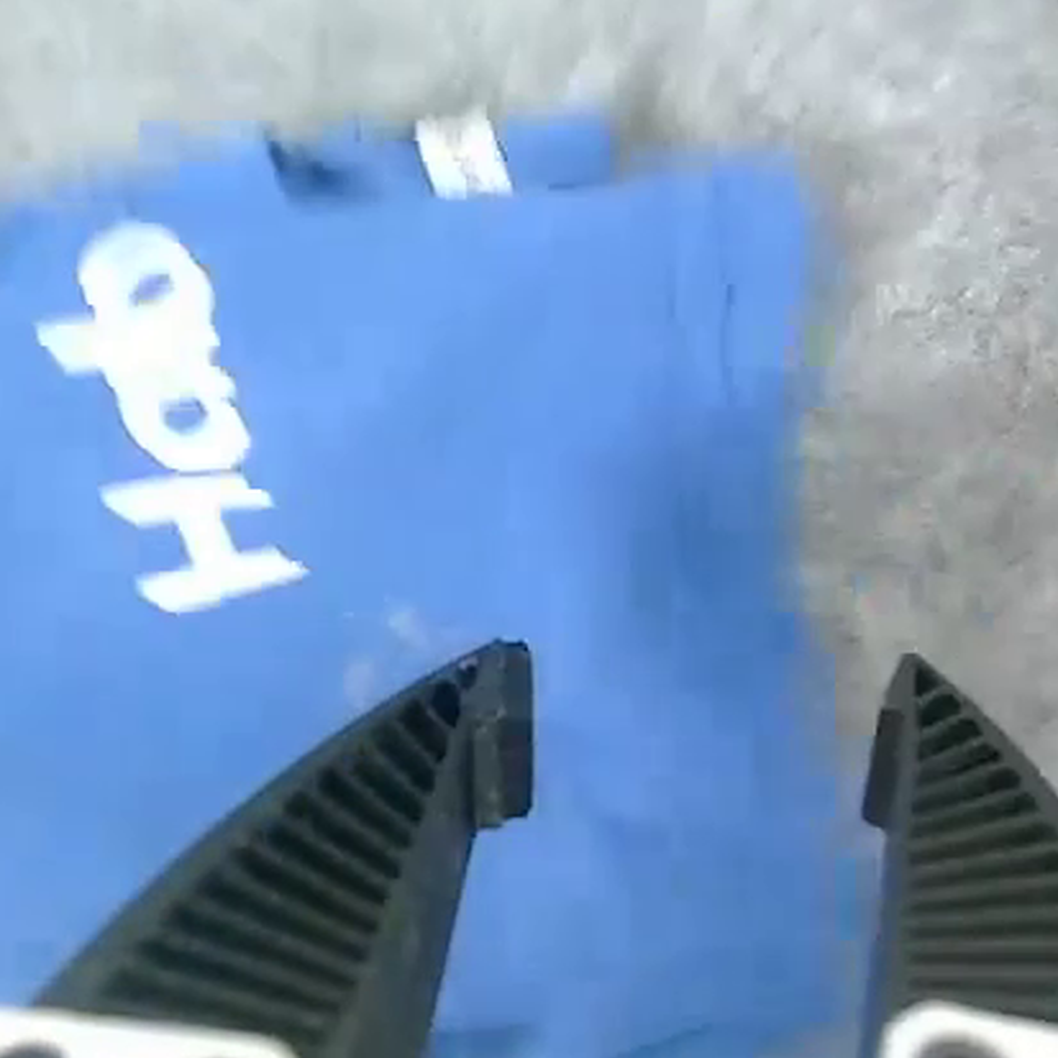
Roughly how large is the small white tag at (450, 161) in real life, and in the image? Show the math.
Physical size ~ 1.2 cm
Edge pixels: (425, 170), (498, 146)
Apparent size = sqrt((498 - 425)**2 + (170 - 146)**2) = 77 px
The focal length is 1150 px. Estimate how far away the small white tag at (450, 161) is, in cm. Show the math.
Distance = focal length * physical size / apparent size = 1150 * 1.2 / 77 = 17.9 cm
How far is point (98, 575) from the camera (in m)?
0.175
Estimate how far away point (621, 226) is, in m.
0.180
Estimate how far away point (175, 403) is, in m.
0.174
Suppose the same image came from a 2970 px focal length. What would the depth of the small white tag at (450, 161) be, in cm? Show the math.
Distance = focal length * physical size / apparent size = 2970 * 1.2 / 77 = 46.3 cm
